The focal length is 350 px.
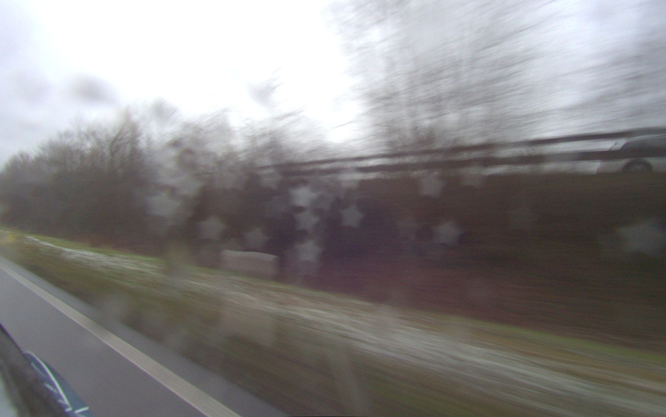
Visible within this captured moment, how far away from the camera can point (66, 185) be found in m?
30.0

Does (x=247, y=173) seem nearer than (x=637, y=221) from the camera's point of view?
No

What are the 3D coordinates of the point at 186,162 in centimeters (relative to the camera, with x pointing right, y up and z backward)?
(-667, 204, -1628)

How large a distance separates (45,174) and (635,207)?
43.7 m

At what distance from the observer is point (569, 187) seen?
23.3ft

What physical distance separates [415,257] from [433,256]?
45 cm

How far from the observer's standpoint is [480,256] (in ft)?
25.9

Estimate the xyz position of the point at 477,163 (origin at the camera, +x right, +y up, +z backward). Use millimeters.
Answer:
(3279, 918, -7561)

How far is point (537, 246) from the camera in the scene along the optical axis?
7.66 m

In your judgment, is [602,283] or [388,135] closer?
[602,283]

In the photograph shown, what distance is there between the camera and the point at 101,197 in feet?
82.4

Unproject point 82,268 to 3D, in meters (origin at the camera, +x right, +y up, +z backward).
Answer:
(-6.63, -1.62, -9.36)

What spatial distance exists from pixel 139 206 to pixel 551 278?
69.7 feet

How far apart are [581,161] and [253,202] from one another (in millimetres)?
9809

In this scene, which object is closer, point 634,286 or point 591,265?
point 634,286

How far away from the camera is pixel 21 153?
5108 centimetres

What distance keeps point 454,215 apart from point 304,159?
487 centimetres

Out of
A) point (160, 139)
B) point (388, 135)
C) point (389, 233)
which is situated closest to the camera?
point (388, 135)

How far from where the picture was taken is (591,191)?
717cm

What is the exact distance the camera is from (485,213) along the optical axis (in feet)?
25.1

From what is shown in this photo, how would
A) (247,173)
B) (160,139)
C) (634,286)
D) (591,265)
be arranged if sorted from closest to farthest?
(634,286)
(591,265)
(247,173)
(160,139)

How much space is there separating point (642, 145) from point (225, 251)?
1286 centimetres

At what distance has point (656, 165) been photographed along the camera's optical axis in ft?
19.5
